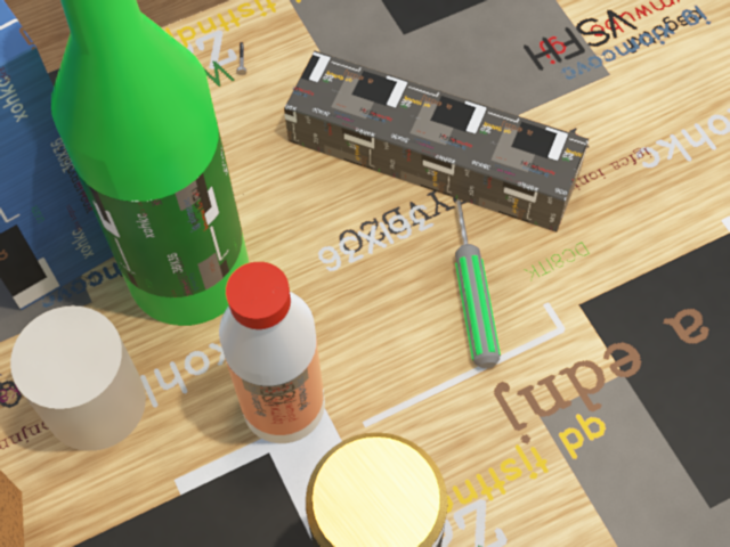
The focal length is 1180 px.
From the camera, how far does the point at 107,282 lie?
0.734 m

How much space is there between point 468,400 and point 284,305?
180 millimetres

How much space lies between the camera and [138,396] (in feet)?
2.228

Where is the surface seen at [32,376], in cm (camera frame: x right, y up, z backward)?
(-17.7, -5.5, -63.0)

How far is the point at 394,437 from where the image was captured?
22.04 inches

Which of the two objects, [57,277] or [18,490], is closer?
[18,490]

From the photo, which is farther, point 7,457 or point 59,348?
point 7,457

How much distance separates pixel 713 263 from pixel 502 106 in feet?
0.563

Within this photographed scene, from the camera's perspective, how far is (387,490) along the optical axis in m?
0.546

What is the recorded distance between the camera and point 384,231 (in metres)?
0.746

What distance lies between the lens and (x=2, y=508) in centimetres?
62.8

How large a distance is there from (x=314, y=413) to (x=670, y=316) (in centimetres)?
22.5

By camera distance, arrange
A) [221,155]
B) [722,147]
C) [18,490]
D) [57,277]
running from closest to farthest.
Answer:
[221,155], [18,490], [57,277], [722,147]

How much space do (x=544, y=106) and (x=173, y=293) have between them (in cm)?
28.1

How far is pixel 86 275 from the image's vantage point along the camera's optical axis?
736mm

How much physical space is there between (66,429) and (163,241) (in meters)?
0.122

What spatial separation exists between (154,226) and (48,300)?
6.07 inches

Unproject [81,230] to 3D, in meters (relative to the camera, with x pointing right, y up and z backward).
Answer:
(-0.167, 0.025, -0.698)

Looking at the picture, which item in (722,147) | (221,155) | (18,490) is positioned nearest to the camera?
(221,155)

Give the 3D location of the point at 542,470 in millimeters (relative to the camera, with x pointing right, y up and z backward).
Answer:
(101, -112, -675)

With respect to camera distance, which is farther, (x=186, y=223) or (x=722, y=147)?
(x=722, y=147)

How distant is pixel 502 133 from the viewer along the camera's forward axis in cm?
73.0

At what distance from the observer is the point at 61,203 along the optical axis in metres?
0.665
